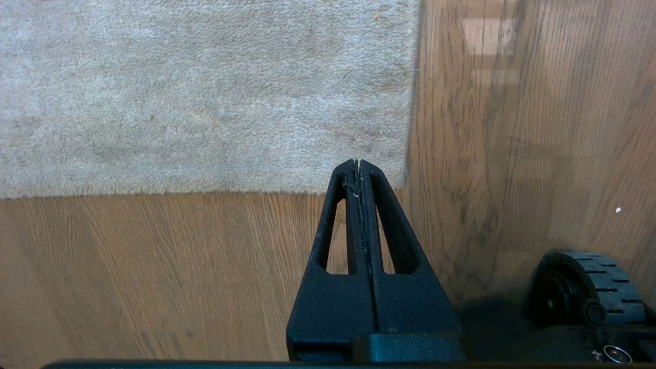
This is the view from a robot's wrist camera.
Question: Which would the camera see as farther away: point x=191, y=337 or point x=530, y=217?
Answer: Point x=191, y=337

Question: Point x=173, y=215 vs point x=619, y=348, which is nearer the lens?
Answer: Point x=619, y=348

Question: What distance separates point x=83, y=197 from the camera (cm)? Say it as you would aloud.
Answer: Fifty-two centimetres

Question: How far off is point x=113, y=196 from whoever took this picture (cm)? Say it as you would aloud.
Answer: Fifty-one centimetres

Question: does point x=488, y=281 sit further than 20 centimetres away from the lens
Answer: Yep

Question: What is the Euclidean distance between point x=191, y=337 and point x=83, y=197 (cm)? Say it as you would aloud.
Answer: Thirty-two centimetres

Question: Tell me the distance between point x=530, y=217 and point x=488, y=281. (Unit: cm) Say it as you would aloud.
Answer: Thirteen centimetres

